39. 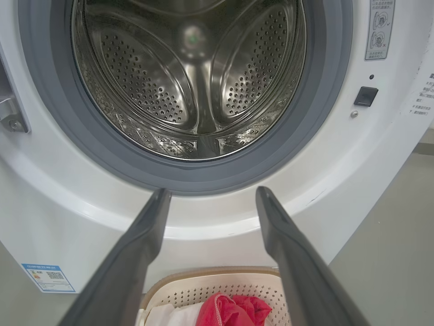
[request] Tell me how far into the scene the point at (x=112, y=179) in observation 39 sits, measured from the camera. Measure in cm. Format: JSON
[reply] {"estimate_cm": 32.2}
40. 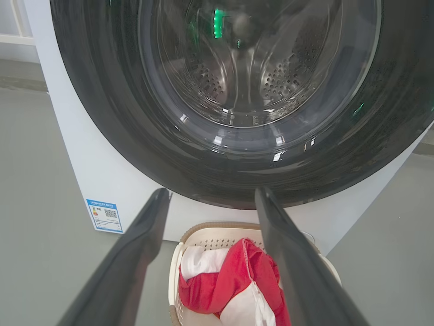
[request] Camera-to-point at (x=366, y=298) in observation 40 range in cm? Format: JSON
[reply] {"estimate_cm": 56.9}
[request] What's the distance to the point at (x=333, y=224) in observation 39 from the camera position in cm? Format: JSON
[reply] {"estimate_cm": 35.6}
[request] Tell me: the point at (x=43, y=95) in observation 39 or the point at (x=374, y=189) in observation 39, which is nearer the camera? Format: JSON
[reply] {"estimate": "point at (x=43, y=95) in observation 39"}
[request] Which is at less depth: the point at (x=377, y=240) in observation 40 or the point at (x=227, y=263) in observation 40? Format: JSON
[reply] {"estimate": "point at (x=227, y=263) in observation 40"}
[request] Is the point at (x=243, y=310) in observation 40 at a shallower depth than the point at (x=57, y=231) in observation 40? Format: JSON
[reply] {"estimate": true}
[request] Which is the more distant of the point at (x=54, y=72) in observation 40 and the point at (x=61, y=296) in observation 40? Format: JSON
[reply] {"estimate": "point at (x=61, y=296) in observation 40"}
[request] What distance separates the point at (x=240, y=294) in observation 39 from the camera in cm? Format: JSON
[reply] {"estimate_cm": 46.1}
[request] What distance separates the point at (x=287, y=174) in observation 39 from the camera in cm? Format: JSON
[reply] {"estimate_cm": 32.9}
